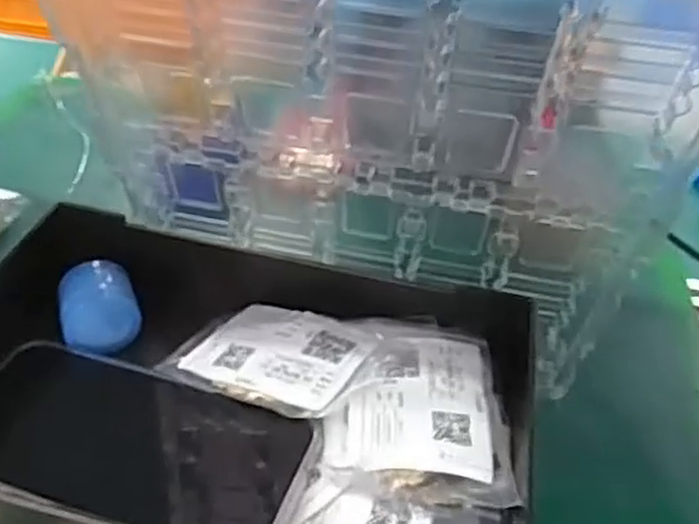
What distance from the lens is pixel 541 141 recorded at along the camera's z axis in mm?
298

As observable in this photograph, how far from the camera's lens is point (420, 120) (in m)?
0.296

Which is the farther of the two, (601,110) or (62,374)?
(62,374)

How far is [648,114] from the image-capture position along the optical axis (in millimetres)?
273

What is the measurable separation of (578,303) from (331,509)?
16.2 centimetres

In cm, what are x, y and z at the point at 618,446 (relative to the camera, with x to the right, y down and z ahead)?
(15.6, 10.5, 44.9)

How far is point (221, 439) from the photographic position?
451mm

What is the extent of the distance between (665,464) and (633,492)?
0.025 meters

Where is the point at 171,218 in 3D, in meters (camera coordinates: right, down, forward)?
(-0.094, -0.024, 0.389)

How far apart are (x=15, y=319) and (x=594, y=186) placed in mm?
277

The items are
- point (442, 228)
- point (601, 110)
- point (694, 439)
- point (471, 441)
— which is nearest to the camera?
point (601, 110)

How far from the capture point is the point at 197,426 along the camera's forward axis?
17.84 inches

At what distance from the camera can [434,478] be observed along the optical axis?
0.303m

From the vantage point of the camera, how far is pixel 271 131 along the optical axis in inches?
12.80

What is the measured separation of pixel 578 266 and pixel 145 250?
0.234m

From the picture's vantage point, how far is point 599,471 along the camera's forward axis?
44.3 centimetres

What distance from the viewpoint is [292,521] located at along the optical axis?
30.6 cm

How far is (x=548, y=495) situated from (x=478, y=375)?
13.3 centimetres

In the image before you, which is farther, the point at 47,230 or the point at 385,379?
the point at 47,230

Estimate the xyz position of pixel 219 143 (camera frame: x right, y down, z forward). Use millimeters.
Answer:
(-60, -55, 335)

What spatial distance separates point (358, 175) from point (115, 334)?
14.8 centimetres

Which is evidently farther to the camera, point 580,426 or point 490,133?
point 580,426

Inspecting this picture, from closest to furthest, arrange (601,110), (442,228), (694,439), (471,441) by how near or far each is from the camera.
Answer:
(601,110) → (471,441) → (442,228) → (694,439)
